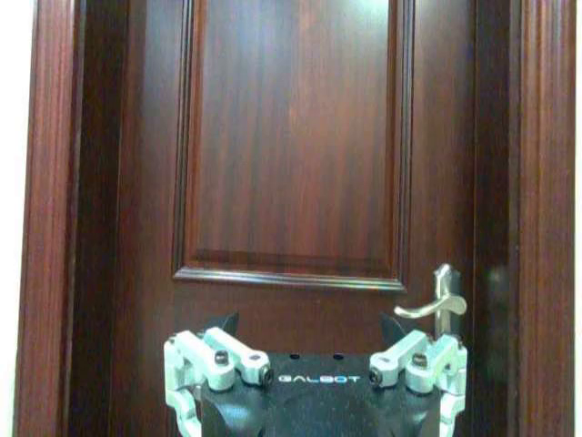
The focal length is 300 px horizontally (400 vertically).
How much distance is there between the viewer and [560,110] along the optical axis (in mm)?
411

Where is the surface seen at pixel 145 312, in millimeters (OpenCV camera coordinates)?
(-290, 132, 560)

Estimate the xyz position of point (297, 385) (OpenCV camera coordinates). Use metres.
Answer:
(0.000, 0.052, 0.123)

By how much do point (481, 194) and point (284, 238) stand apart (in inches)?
13.67

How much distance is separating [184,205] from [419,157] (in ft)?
1.45

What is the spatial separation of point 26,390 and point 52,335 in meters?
0.07

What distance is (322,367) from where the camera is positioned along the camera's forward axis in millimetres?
134

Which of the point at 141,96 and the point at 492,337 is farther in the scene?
the point at 141,96

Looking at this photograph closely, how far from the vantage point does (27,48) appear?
49.6 cm

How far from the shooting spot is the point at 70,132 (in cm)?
46.7

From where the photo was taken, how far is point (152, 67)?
576mm

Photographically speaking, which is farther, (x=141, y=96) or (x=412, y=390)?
(x=141, y=96)

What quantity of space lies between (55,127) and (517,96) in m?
0.71

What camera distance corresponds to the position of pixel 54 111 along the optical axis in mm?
468

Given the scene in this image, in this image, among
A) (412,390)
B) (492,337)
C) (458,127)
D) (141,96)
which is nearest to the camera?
(412,390)

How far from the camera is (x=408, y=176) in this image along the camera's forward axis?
536 millimetres

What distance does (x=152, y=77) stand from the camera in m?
0.57

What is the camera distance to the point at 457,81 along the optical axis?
1.747ft

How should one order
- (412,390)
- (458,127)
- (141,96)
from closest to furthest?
(412,390) → (458,127) → (141,96)

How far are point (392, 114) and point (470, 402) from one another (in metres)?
0.40

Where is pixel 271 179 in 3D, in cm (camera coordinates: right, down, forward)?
(-4.8, -5.7, 55.5)

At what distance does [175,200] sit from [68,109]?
193 mm

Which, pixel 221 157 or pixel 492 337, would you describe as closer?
pixel 492 337
